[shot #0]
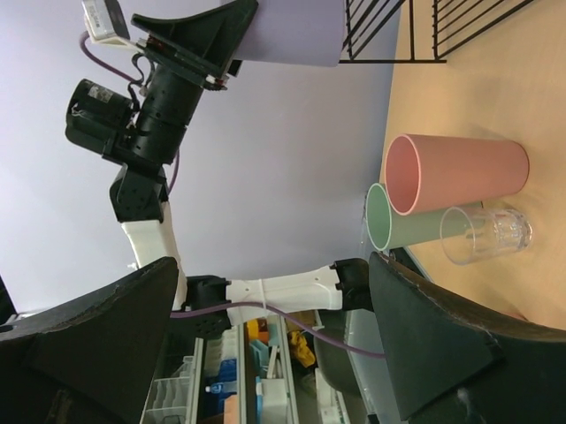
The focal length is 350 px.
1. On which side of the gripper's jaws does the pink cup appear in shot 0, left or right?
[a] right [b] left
a
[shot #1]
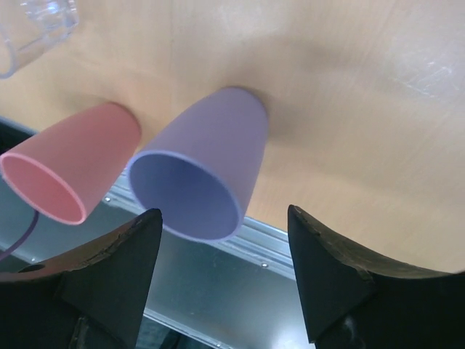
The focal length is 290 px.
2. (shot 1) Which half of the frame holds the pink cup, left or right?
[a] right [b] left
b
